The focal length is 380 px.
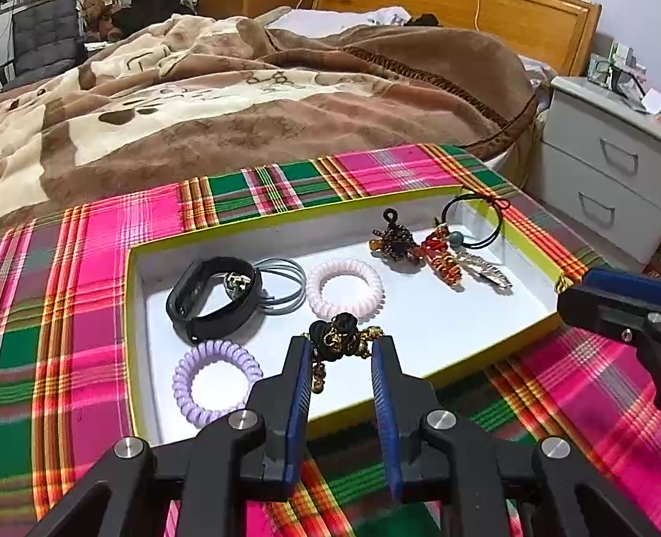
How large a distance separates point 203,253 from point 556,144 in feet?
2.798

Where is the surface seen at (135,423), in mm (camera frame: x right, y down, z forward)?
(-88, 70, 143)

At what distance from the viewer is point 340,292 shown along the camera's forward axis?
0.256 meters

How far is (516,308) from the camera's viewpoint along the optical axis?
254 millimetres

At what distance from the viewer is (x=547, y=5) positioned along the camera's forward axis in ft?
2.828

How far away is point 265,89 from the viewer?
0.778 metres

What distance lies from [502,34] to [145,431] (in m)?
1.433

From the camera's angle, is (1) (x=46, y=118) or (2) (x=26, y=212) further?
(1) (x=46, y=118)

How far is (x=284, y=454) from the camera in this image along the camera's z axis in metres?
0.073

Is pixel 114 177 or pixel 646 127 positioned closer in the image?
pixel 114 177

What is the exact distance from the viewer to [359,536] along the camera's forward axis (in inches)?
5.62

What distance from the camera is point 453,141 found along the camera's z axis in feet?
2.184

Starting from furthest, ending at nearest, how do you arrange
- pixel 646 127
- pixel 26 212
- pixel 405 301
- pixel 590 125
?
pixel 590 125 → pixel 646 127 → pixel 26 212 → pixel 405 301

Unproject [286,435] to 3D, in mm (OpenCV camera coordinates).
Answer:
(-10, 37, 78)

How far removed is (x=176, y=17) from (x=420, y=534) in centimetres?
154.4

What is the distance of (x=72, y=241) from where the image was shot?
28.3 centimetres

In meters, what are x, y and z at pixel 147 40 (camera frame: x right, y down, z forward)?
(-0.647, -0.778, 1.020)

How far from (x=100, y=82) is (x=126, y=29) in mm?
1191

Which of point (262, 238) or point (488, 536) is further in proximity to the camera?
point (262, 238)

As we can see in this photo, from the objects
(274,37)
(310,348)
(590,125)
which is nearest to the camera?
(310,348)

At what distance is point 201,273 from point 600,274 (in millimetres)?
237

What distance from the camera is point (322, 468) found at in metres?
0.169

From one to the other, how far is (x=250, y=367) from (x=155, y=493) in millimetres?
137
